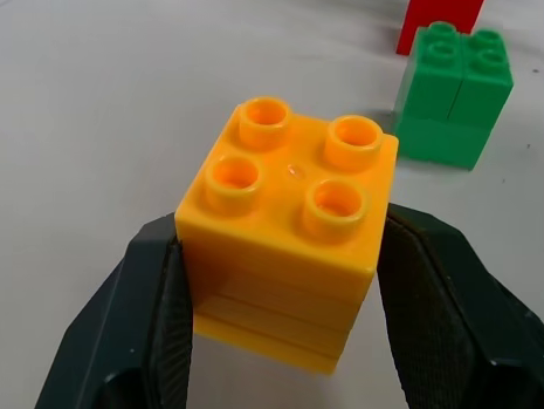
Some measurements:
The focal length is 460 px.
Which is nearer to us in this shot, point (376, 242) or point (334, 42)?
Point (376, 242)

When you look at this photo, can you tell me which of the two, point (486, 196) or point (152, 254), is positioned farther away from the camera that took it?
Point (486, 196)

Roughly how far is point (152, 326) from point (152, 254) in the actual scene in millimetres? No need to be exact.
About 18 mm

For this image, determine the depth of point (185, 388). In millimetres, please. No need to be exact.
About 81 mm

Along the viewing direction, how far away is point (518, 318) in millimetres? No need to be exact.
About 64 mm

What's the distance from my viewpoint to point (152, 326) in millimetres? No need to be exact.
About 62 mm

